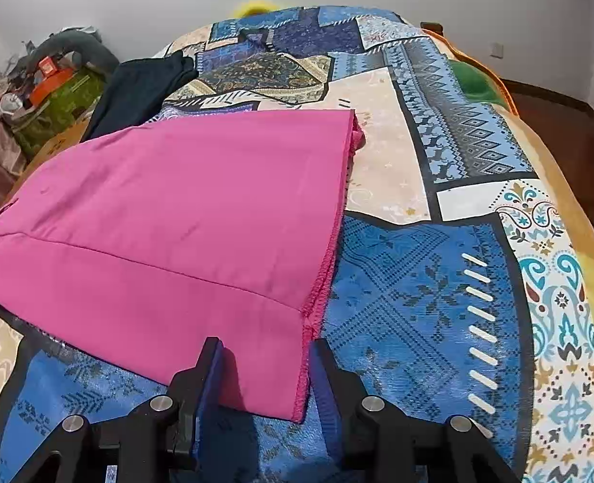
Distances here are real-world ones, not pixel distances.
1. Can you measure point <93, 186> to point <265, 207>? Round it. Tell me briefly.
Around 13 cm, point to point.
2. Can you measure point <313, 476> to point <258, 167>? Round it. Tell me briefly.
Around 18 cm, point to point.
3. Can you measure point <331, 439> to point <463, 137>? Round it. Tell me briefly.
Around 22 cm, point to point.
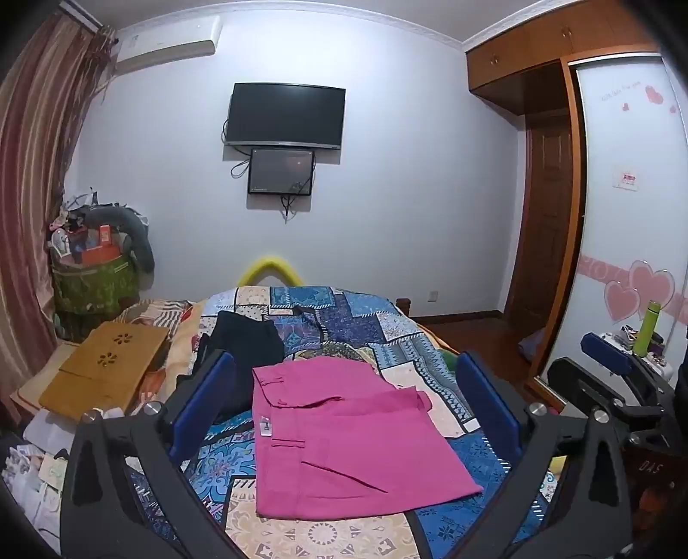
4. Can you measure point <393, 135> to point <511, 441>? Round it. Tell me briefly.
Around 190 cm, point to point.
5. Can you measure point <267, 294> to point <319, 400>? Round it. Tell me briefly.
Around 62 cm, point to point.
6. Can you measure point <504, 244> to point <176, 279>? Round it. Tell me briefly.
Around 274 cm, point to point.
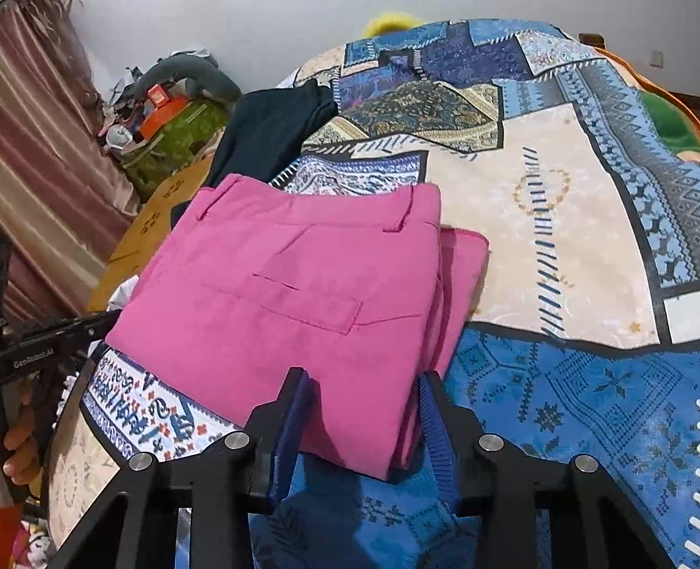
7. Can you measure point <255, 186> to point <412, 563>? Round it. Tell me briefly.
Around 25 cm, point to point.
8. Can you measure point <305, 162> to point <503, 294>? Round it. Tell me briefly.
Around 24 cm, point to point.
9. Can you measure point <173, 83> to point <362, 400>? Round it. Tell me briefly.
Around 181 cm, point to point.
